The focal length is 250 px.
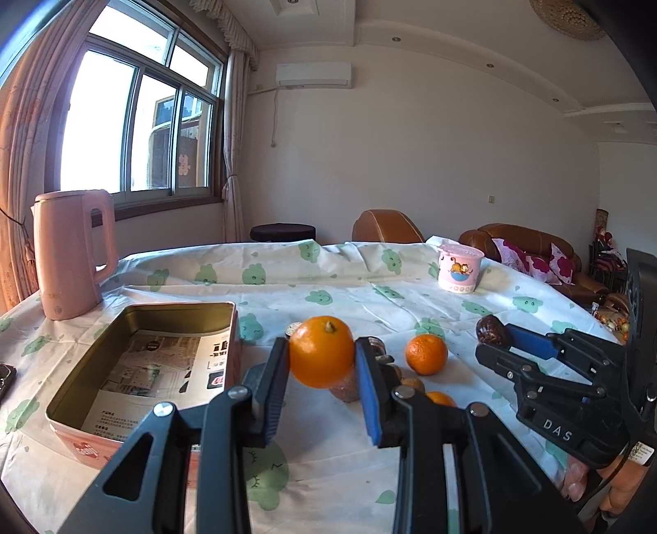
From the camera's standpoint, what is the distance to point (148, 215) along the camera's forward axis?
1250 millimetres

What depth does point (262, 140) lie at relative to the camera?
2299 mm

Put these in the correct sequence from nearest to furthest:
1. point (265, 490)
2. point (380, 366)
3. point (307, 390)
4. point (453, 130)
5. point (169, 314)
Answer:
point (380, 366) → point (265, 490) → point (307, 390) → point (169, 314) → point (453, 130)

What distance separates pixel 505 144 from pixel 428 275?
2930 mm

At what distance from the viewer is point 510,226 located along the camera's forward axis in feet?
7.047

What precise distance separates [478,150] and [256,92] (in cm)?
251.9

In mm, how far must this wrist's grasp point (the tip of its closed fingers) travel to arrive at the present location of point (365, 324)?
210

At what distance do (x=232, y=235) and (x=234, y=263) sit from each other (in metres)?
2.012

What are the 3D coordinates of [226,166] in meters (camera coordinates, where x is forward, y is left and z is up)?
(2.083, 0.893, 1.079)

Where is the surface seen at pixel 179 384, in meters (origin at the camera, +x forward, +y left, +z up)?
(0.197, 0.136, -0.099)

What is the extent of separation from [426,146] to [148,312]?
2759 millimetres

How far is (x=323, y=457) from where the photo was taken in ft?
0.478

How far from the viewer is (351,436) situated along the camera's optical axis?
16.5 cm

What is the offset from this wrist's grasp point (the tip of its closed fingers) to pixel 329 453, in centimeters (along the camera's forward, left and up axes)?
(1.9, -0.6, -8.8)

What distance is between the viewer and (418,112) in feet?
6.815

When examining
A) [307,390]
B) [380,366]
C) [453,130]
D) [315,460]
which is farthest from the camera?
[453,130]

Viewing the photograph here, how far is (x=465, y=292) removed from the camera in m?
0.453

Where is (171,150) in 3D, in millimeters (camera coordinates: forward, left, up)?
(1446, 1115, 971)

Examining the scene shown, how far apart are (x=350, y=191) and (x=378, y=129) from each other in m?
0.747

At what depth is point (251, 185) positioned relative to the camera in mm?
2456

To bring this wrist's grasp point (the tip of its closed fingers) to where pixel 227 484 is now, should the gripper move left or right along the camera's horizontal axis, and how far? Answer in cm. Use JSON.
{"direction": "left", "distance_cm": 2.1}

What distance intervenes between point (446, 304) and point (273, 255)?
33.4cm

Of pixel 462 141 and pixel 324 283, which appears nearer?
pixel 324 283

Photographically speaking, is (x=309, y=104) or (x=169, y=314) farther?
(x=309, y=104)

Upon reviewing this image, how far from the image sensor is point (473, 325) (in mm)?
328

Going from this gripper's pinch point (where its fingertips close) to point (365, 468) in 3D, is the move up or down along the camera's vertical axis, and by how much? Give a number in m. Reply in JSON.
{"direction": "down", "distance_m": 0.094}

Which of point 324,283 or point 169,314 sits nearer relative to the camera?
point 169,314
